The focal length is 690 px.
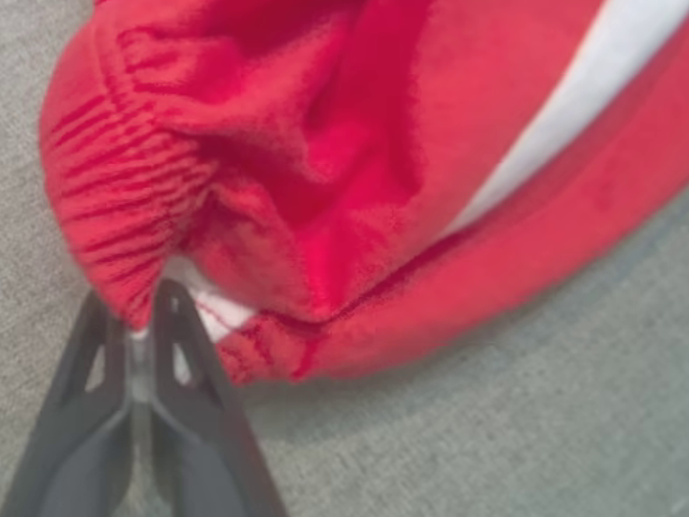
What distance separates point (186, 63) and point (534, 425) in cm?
9.6

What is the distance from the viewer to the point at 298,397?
0.13 meters

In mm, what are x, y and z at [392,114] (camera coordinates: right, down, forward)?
(7, -23, 113)

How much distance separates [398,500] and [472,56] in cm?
7.7

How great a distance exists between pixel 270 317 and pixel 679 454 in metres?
0.09

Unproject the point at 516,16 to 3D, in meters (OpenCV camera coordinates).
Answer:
(0.026, -0.038, 0.117)

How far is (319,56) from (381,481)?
75 mm

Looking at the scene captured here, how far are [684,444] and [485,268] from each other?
6.0 centimetres

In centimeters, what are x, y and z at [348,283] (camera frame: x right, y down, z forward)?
(0.0, 0.4, 10.9)

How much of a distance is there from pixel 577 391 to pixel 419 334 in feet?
0.15

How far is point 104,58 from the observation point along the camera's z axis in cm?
9.1

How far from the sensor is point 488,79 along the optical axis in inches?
4.42

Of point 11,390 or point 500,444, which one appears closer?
point 11,390

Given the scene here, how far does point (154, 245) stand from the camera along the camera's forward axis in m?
0.09

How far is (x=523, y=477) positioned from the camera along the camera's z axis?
141 millimetres

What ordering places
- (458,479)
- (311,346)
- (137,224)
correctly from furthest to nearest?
(458,479), (311,346), (137,224)

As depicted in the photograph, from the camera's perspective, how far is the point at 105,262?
0.09 metres

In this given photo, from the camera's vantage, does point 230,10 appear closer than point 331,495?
Yes

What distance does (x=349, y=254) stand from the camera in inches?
4.30

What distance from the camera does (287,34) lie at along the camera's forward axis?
0.364 feet

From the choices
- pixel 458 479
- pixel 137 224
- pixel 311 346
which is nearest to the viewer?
pixel 137 224

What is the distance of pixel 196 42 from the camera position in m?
0.10
